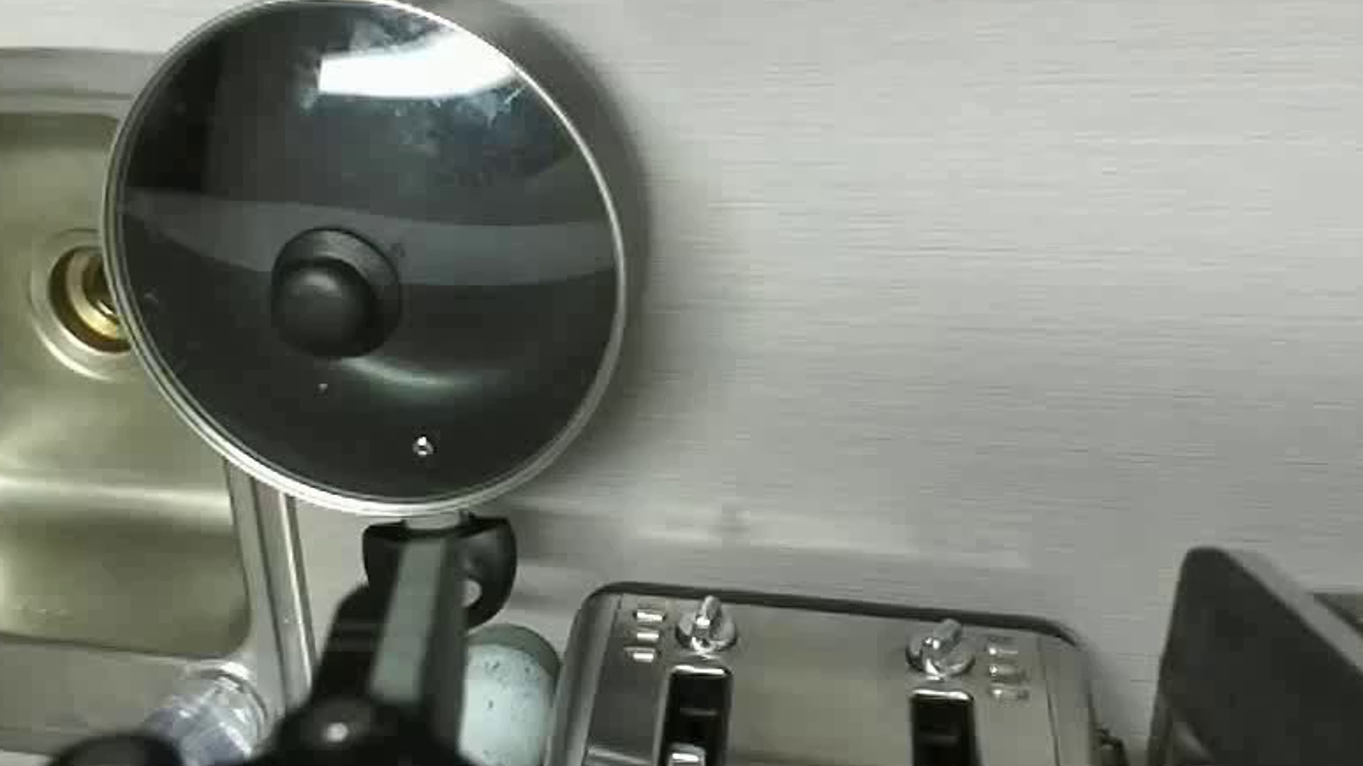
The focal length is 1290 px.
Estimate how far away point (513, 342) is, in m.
0.583
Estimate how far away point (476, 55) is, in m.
0.522
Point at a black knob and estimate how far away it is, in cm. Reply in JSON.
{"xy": [335, 293], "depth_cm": 53.6}
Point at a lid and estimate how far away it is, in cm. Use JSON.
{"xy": [360, 226], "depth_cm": 56.9}
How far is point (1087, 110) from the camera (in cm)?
58.7
